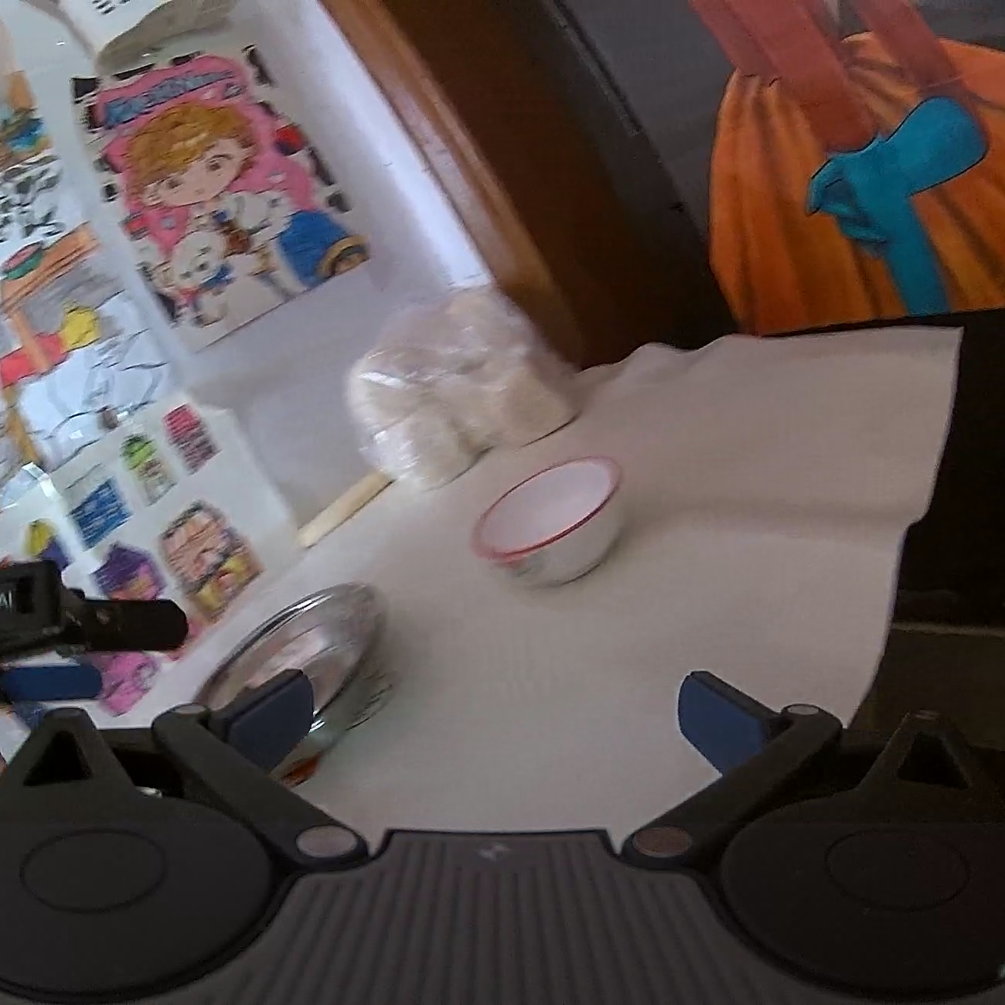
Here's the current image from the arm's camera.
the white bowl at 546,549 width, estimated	74 millimeters
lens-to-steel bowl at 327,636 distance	355 millimeters
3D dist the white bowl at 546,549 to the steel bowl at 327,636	163 millimeters
